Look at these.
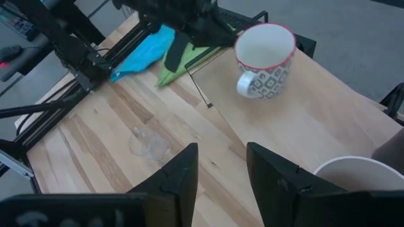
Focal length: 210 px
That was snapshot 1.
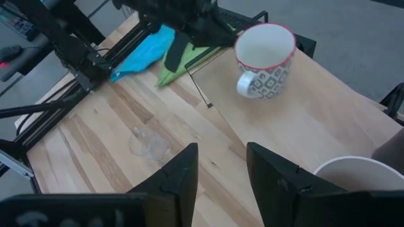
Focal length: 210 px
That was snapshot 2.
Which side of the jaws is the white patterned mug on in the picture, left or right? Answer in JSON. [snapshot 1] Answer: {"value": "right"}
